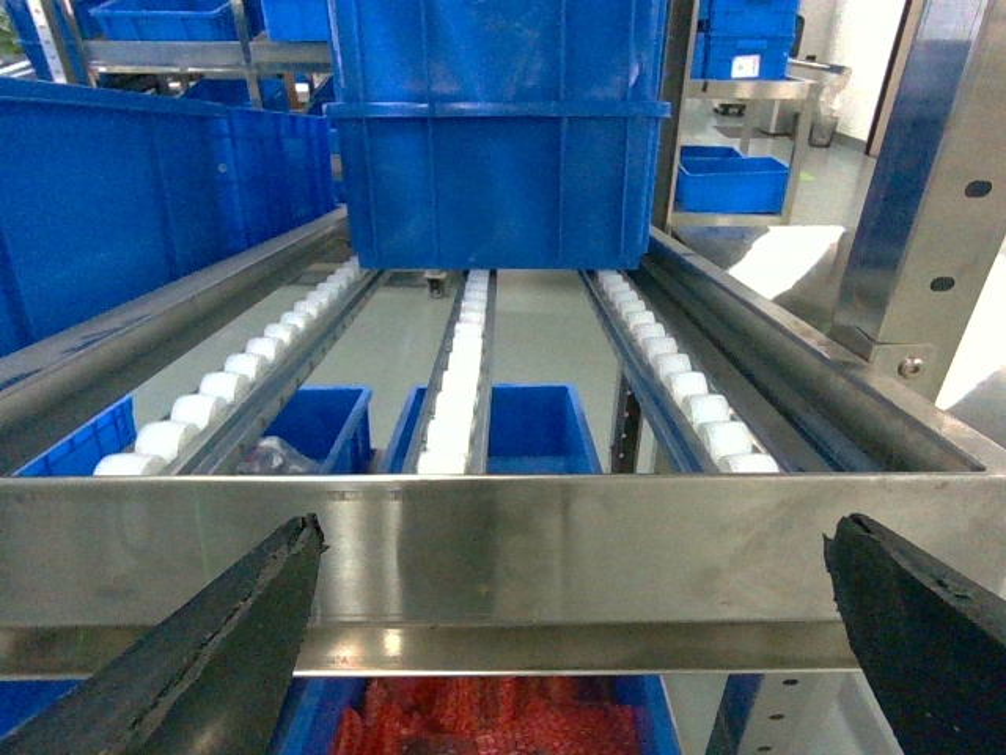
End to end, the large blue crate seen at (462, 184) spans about 12.4 in.
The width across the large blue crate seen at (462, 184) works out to 6.4 in.
